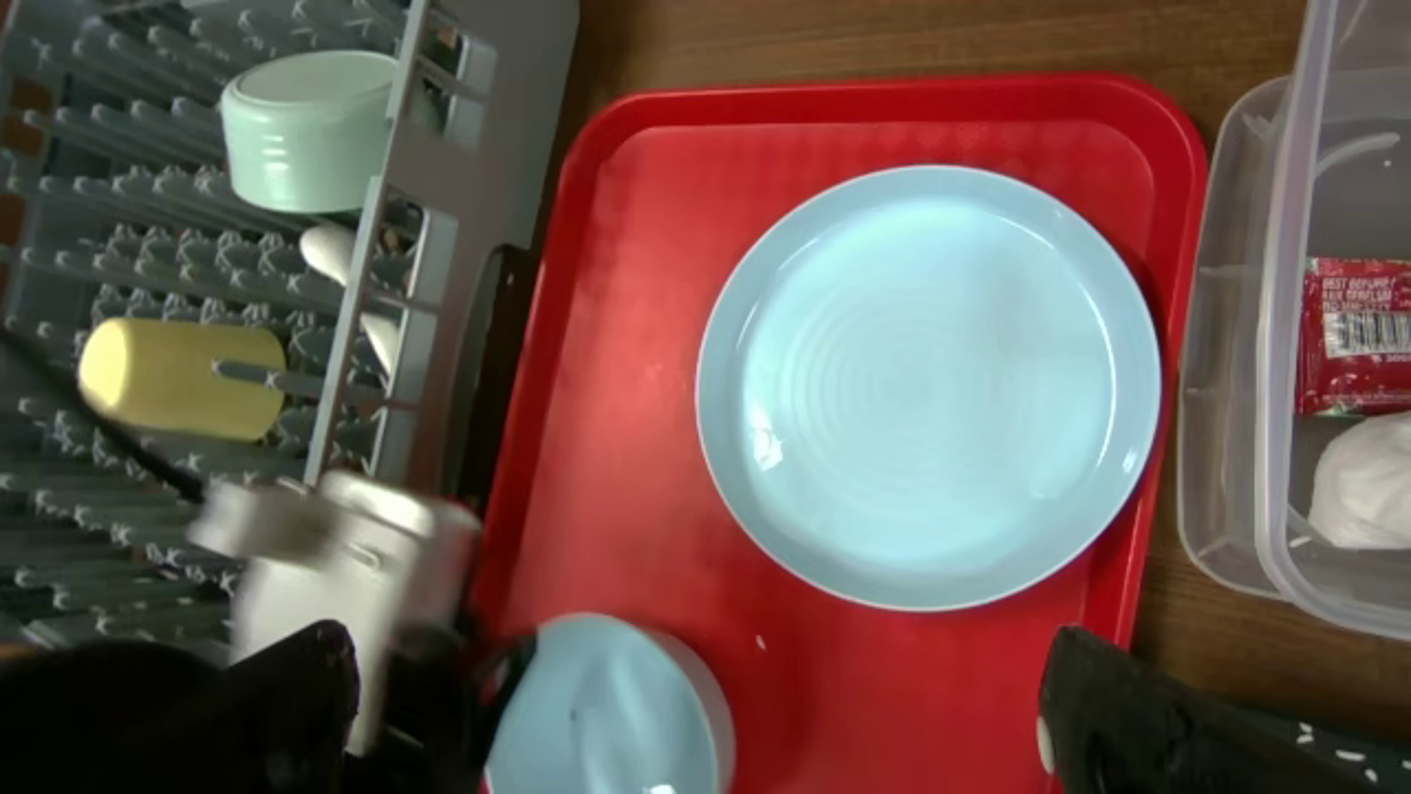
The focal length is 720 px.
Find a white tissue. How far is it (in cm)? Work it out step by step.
Location: (1359, 517)
Endpoints: (1359, 424), (1359, 548)
Apparent size = 548 - 424 = 124 px
True size ~ 3.8 cm
Depth = focal length * true size / apparent size = 720 * 3.8 / 124 = 22.1 cm
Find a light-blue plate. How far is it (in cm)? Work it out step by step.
Location: (929, 376)
Endpoints: (697, 389), (1160, 389)
Apparent size = 1160 - 697 = 463 px
True size ~ 18.6 cm
Depth = focal length * true size / apparent size = 720 * 18.6 / 463 = 28.9 cm
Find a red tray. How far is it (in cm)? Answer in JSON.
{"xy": [885, 698], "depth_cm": 29.8}
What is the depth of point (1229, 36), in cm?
27.9
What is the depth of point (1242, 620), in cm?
25.2
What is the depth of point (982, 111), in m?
0.311
